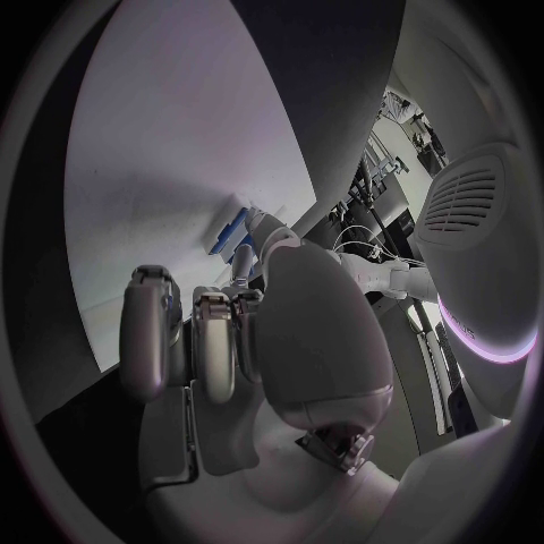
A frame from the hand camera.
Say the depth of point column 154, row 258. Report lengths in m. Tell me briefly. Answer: Seen from the camera, point column 154, row 258 lies at a depth of 0.104 meters.
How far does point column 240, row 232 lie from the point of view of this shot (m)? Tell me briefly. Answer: From the lens, point column 240, row 232 is about 0.156 meters away.
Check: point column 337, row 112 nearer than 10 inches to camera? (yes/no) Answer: Yes.
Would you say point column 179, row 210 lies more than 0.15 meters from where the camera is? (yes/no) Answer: No.
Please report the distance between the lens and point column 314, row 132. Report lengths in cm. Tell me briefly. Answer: The z-distance from the camera to point column 314, row 132 is 12.2 centimeters.
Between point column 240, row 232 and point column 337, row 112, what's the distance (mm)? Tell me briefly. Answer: Going straight from point column 240, row 232 to point column 337, row 112 covers 144 millimeters.
